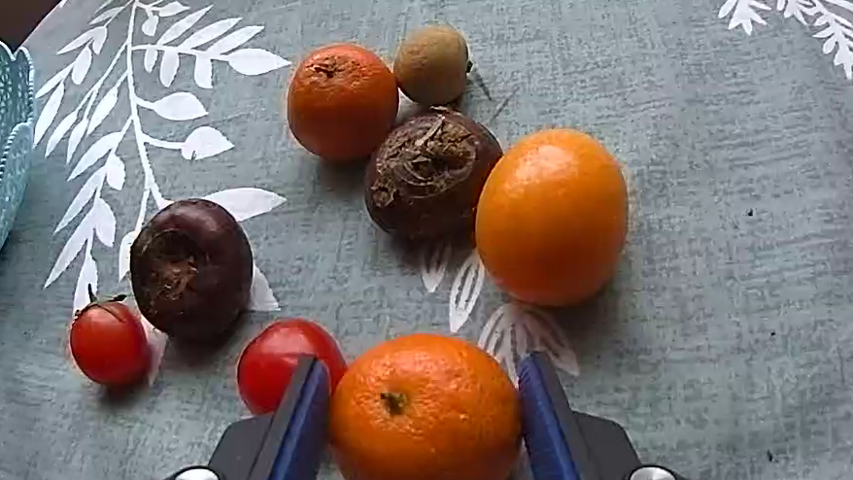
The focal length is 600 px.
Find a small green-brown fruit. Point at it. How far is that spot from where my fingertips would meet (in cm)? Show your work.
Where the fingertips would meet: at (429, 382), depth ≈ 12.9 cm
Small green-brown fruit: at (432, 64), depth ≈ 19.6 cm
Ahead = object depth - fingertip depth = 19.6 - 12.9 = 6.7 cm
Right of the fingertips ≈ 0.2 cm
Down from the fingertips ≈ -8.8 cm
Total distance = sqrt(ahead^2 + right^2 + down^2) = sqrt(6.7^2 + 0.2^2 + (-8.8)^2) = 11.1 cm
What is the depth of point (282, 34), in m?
0.271
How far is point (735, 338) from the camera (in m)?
0.129
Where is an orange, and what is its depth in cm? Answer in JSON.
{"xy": [426, 427], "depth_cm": 10.5}
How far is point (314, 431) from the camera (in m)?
0.105
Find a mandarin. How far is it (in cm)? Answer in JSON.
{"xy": [343, 101], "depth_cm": 18.7}
